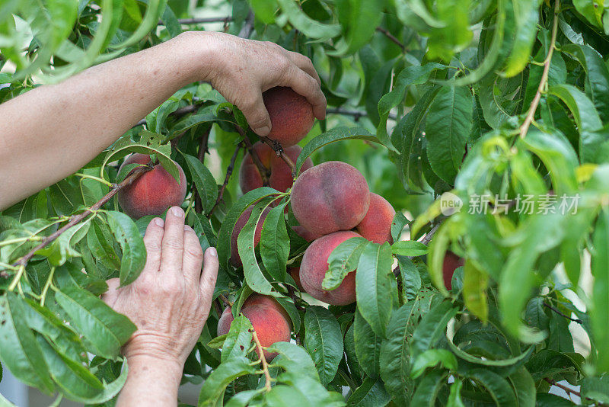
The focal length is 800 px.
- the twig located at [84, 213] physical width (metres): 0.006
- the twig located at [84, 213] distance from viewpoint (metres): 0.750
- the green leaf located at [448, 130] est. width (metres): 0.041
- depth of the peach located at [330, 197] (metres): 0.794
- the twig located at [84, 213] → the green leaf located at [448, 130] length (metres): 0.346
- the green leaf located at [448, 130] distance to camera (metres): 0.740
